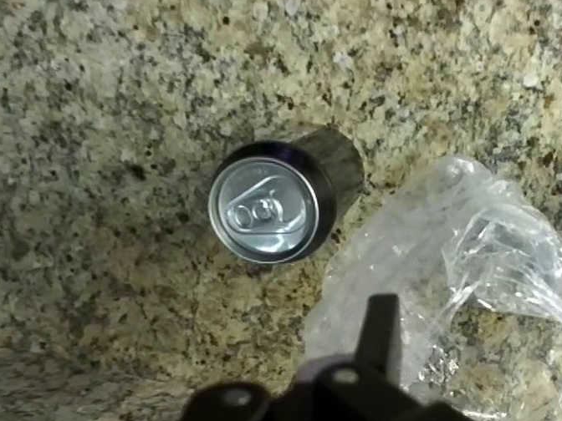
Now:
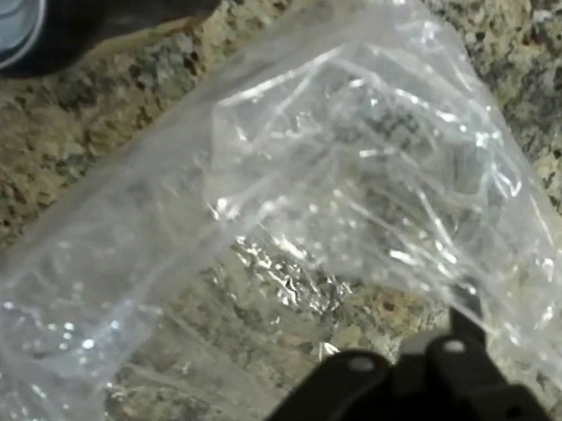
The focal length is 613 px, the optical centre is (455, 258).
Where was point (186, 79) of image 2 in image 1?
[333, 246]
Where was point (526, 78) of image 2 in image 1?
[557, 216]
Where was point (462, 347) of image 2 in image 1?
on the gripper
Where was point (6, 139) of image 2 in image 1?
[208, 301]
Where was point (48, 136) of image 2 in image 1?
[237, 296]
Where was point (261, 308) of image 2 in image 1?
hidden
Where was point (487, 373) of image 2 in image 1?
on the gripper
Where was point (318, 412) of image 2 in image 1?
on the gripper
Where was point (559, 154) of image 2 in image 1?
out of view
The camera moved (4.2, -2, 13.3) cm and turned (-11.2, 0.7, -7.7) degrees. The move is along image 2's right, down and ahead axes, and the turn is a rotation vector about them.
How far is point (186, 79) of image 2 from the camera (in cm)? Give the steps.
In image 1: (333, 246)
Lens distortion: small
Corrected for the turn = (333, 246) rotated by (11.2, -0.7, 7.7) degrees = (333, 107)
Parallax in x = 333 - 186 = 147 px
Pixels from centre = 333 - 455 = -122 px
Depth = (focal length · move right - pixels from centre · move ahead) / parallax = (613 · 4.2 - (-122) · 13.3) / 147 = (2574.6 - (-1622.6)) / 147 = 4197.2 / 147 = 28.6 cm
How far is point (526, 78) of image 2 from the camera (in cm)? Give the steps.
In image 1: (557, 216)
Lens distortion: small
Corrected for the turn = (557, 216) rotated by (11.2, -0.7, 7.7) degrees = (565, 107)
Parallax in x = 565 - 526 = 39 px
Pixels from centre = 565 - 455 = 110 px
Depth = (focal length · move right - pixels from centre · move ahead) / parallax = (613 · 4.2 - 110 · 13.3) / 39 = (2574.6 - 1463) / 39 = 1111.6 / 39 = 28.5 cm
